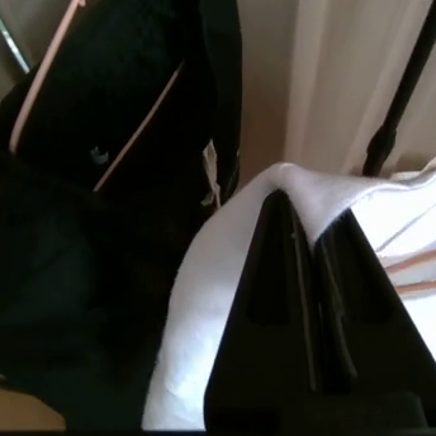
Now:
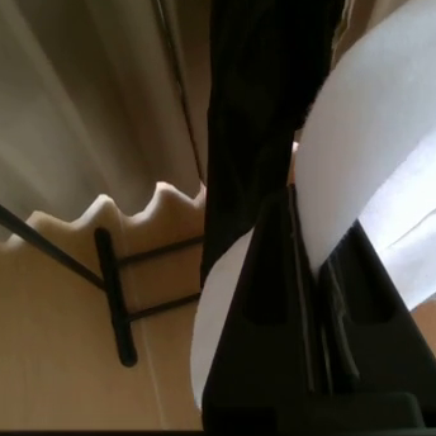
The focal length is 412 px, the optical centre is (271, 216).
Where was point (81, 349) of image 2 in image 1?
out of view
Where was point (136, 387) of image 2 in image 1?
out of view
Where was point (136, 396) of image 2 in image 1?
out of view
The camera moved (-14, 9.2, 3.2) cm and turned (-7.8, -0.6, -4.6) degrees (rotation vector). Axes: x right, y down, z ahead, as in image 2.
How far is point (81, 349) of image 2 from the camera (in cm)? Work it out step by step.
In image 1: out of view, so can't triangulate
Estimated depth ≈ 113.6 cm
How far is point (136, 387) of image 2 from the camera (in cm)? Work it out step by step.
In image 1: out of view, so can't triangulate
Estimated depth ≈ 110.6 cm
